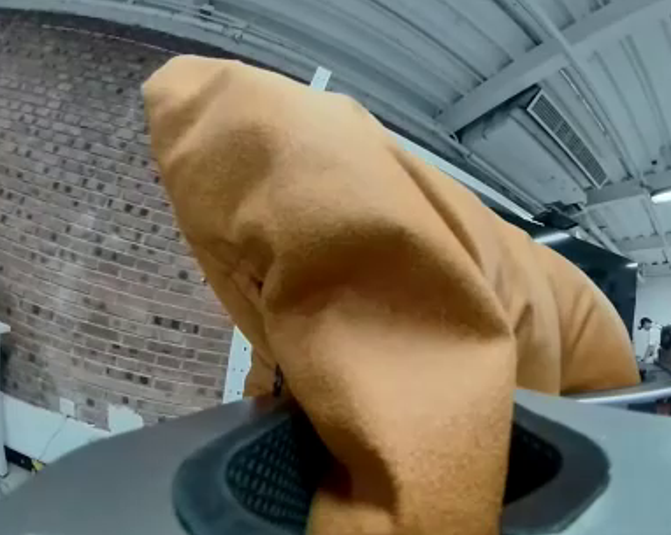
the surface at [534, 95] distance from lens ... 1.2 m
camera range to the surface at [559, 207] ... 2.3 m
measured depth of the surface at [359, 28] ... 1.4 m
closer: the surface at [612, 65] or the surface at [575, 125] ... the surface at [612, 65]
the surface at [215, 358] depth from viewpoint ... 1.3 m
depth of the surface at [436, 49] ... 1.4 m
